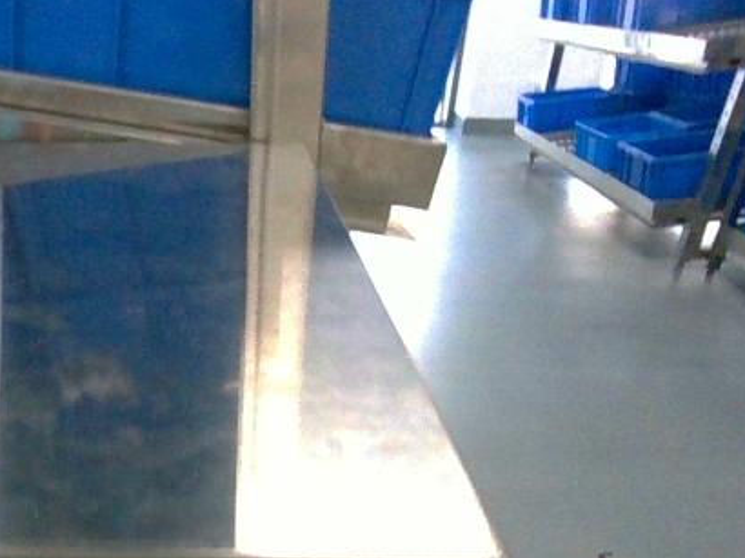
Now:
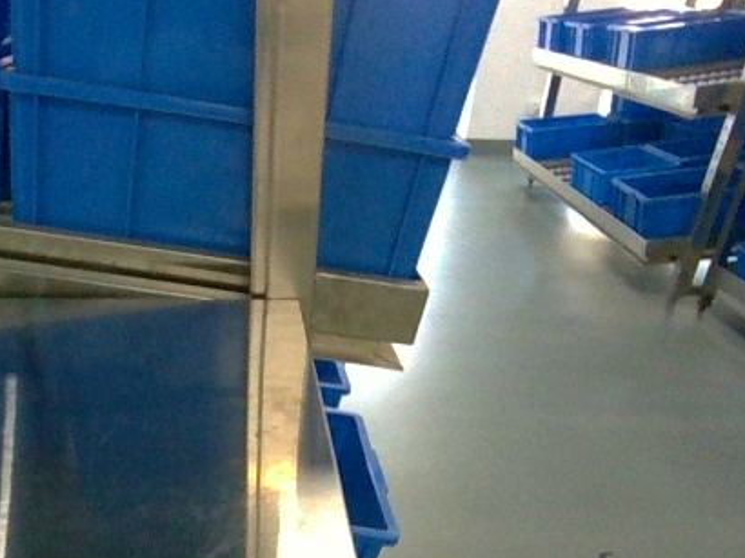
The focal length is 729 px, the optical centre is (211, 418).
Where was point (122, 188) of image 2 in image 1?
[109, 28]
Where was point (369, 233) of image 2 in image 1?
[381, 82]
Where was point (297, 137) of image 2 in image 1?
out of view
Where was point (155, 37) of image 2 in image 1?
out of view
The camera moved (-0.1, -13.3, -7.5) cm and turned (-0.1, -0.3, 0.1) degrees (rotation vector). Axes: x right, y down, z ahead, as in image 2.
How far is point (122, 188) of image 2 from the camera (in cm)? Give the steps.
Match in image 1: (109, 28)
Lens distortion: small
Without the rotation = (109, 28) rotated by (0.1, 0.3, -0.1) degrees = (112, 27)
Disparity in y = 27 - 188 = -161 px
Pixels from centre = 27 - 418 = -391 px
Depth = (focal length · move down - pixels from centre · move ahead) / disparity = (729 · (-13.3) - (-391) · (-7.5)) / (-161) = (-9695.7 - 2932.5) / (-161) = -12628.2 / (-161) = 78.4 cm
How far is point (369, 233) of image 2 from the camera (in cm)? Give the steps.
Match in image 1: (381, 82)
Lens distortion: small
Without the rotation = (381, 82) rotated by (0.1, 0.3, -0.1) degrees = (385, 80)
Disparity in y = 80 - 233 = -153 px
Pixels from centre = 80 - 418 = -338 px
Depth = (focal length · move down - pixels from centre · move ahead) / disparity = (729 · (-13.3) - (-338) · (-7.5)) / (-153) = (-9695.7 - 2535) / (-153) = -12230.7 / (-153) = 79.9 cm
